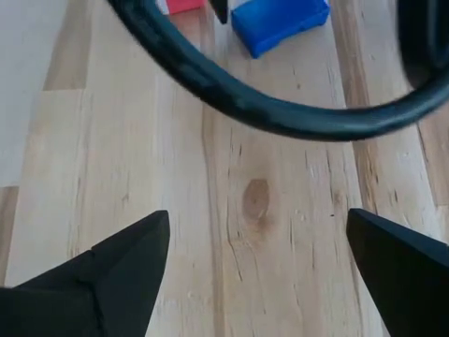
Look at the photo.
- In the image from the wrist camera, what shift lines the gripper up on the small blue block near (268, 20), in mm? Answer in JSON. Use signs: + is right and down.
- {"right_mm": 12, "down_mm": -79}
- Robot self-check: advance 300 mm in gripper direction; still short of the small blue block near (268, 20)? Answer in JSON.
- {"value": false}
